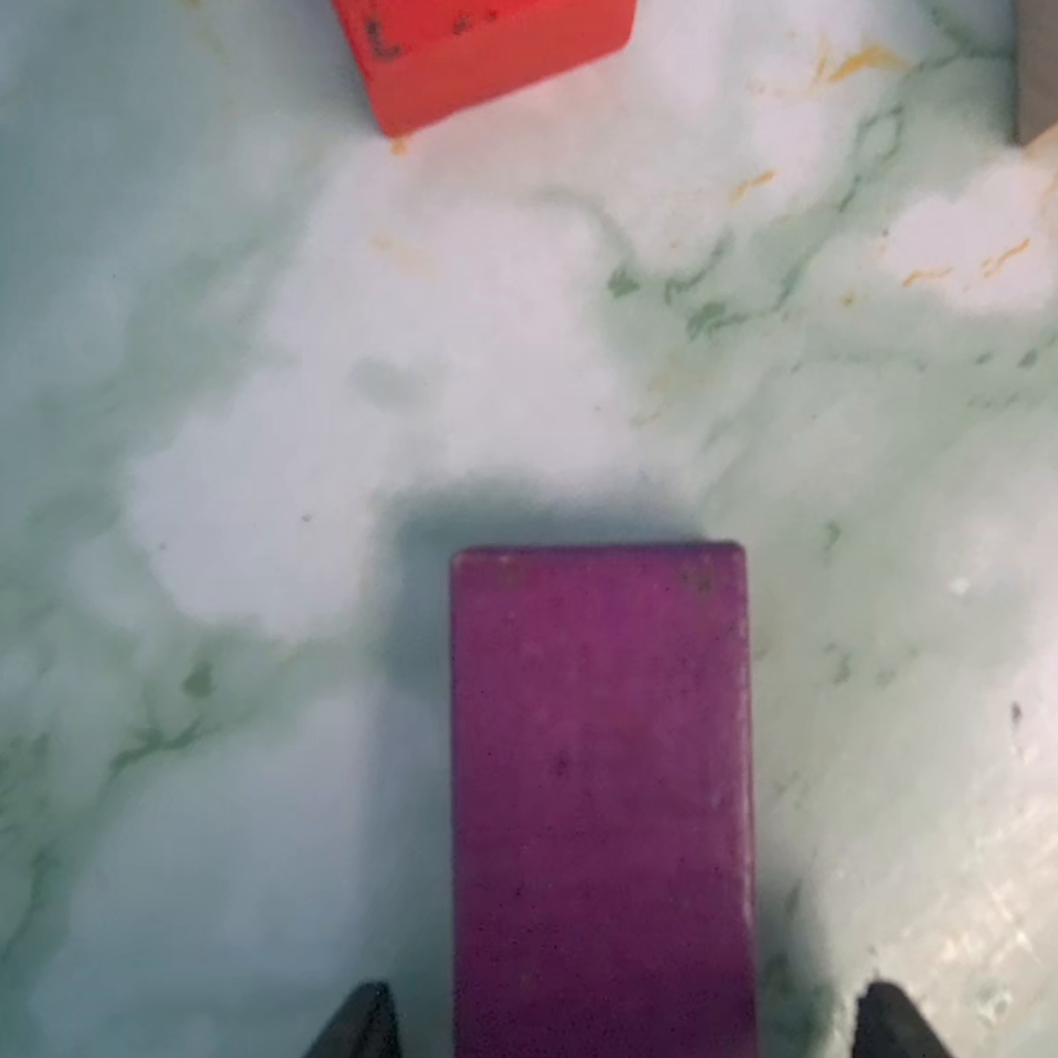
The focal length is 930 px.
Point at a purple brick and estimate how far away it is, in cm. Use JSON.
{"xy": [606, 958], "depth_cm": 9.0}
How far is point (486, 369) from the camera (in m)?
0.104
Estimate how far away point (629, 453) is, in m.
0.105
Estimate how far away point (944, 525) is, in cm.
10.8
